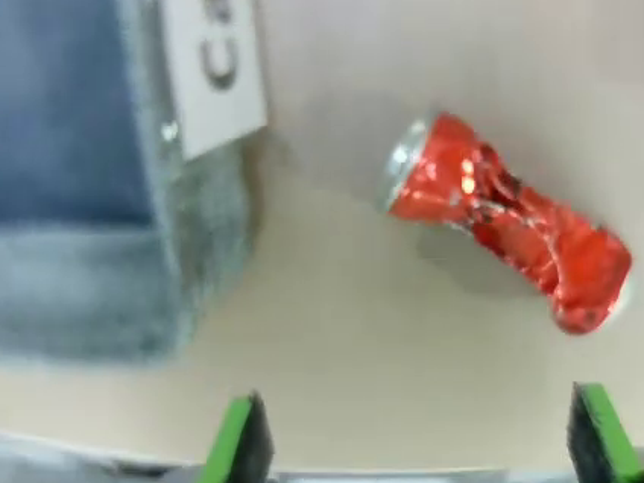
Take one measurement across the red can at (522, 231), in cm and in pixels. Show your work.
Actual span ≈ 12.3 cm
Edges: (397, 147), (619, 296)
Span in pixels = √((619 − 397)² + (296 − 147)²) = 267 px
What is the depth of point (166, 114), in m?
0.169
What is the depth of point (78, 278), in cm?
25.2
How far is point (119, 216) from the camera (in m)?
0.252
